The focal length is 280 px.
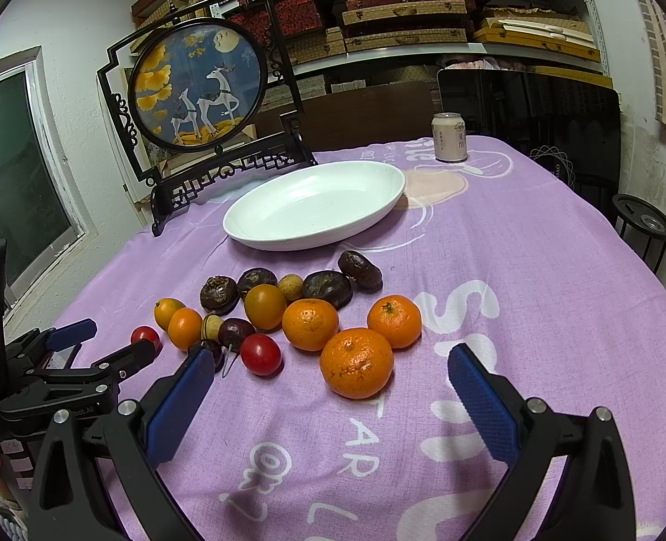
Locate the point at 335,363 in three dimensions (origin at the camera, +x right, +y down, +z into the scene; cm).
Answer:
(0.1, 5.4, 15.5)

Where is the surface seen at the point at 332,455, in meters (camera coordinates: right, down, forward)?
(0.000, 0.106, 0.135)

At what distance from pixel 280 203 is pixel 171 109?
0.340m

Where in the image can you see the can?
(449, 137)

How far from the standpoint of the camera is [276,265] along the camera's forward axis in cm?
30.8

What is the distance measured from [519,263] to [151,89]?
0.686m

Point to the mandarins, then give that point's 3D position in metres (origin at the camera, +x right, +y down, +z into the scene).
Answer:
(356, 363), at (0.013, 0.052, 0.150)

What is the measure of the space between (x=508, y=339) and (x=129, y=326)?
1.287 ft

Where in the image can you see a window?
(14, 175)

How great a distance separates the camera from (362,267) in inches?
8.82

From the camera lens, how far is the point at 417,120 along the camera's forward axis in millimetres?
1028

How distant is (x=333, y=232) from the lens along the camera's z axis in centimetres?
27.5

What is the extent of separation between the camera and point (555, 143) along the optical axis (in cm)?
82.7

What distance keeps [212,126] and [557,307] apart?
0.640m

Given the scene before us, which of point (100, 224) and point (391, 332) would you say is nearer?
point (391, 332)

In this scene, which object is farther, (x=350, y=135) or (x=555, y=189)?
(x=350, y=135)

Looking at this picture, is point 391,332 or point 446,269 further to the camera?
point 446,269

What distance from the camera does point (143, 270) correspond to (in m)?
0.390

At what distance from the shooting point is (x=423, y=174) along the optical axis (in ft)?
1.406

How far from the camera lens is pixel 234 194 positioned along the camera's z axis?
1.947 ft
